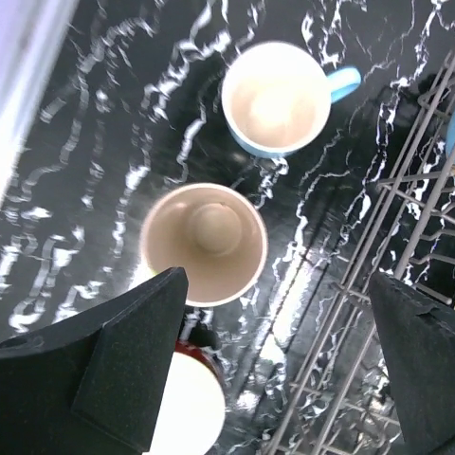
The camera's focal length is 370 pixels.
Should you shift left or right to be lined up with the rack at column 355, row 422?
Right.
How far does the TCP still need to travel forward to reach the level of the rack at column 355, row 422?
2.5 cm.
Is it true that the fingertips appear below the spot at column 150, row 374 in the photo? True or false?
False.
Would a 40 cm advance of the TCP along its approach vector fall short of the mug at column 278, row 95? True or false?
False.
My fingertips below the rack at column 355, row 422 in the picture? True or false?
False.
